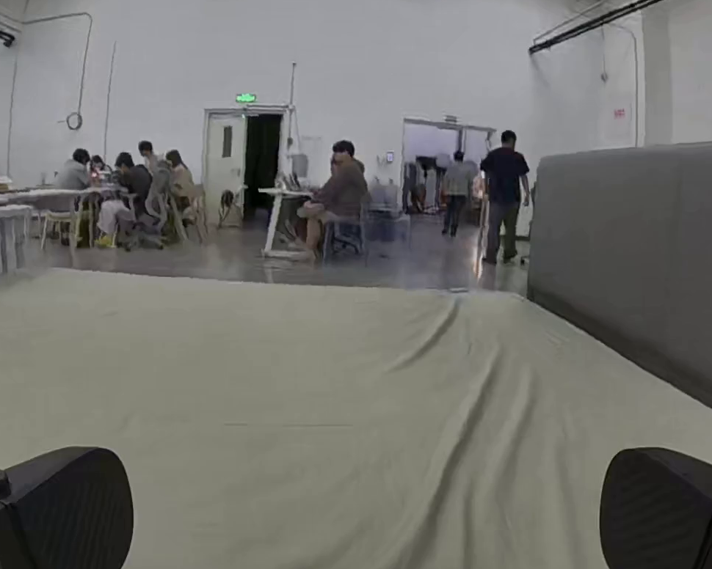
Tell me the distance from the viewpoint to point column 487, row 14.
21 ft
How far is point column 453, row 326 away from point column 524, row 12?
26 ft
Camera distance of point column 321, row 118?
22 ft
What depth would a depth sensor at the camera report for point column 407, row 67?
22 ft
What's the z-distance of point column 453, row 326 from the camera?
4 ft
